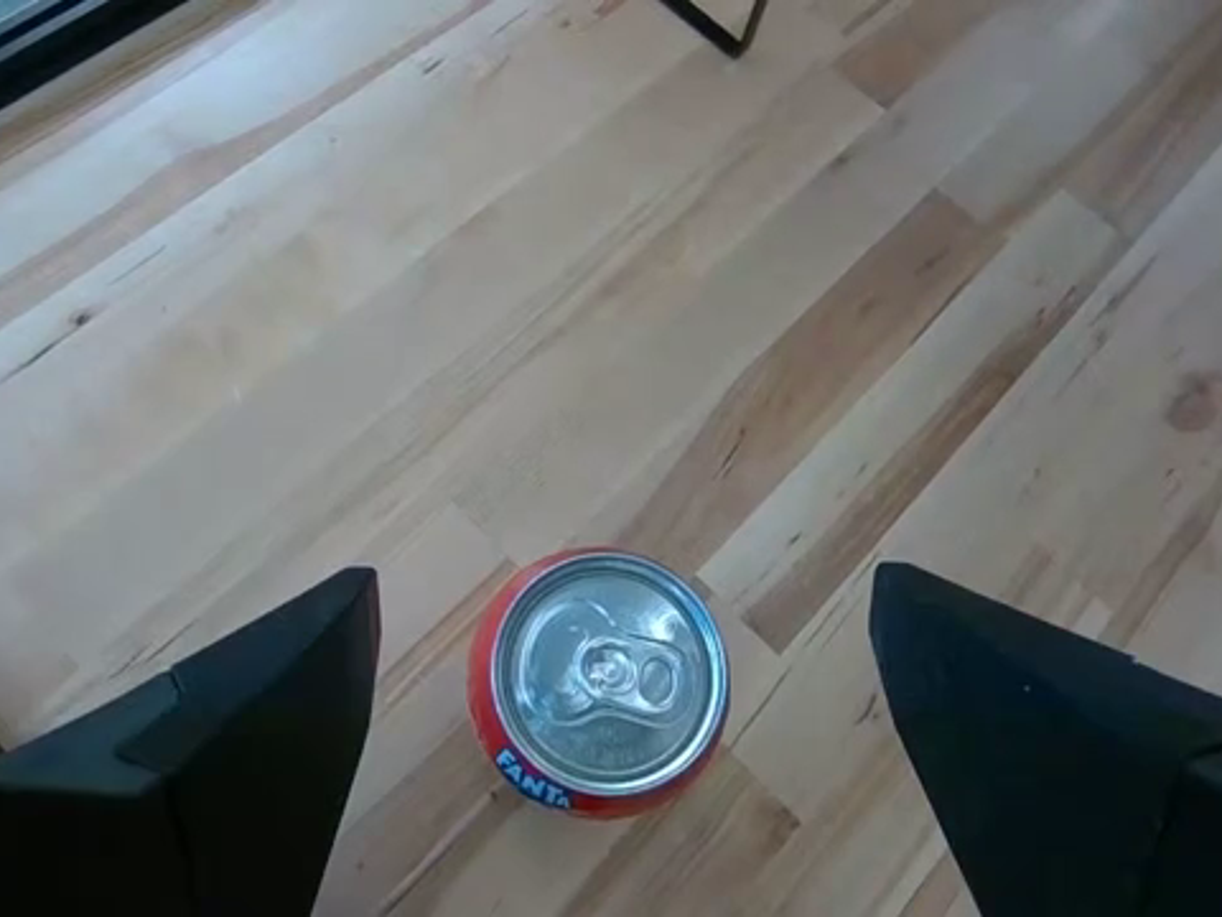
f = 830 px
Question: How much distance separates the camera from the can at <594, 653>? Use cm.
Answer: 19 cm

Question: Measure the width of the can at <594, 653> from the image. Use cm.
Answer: 6 cm

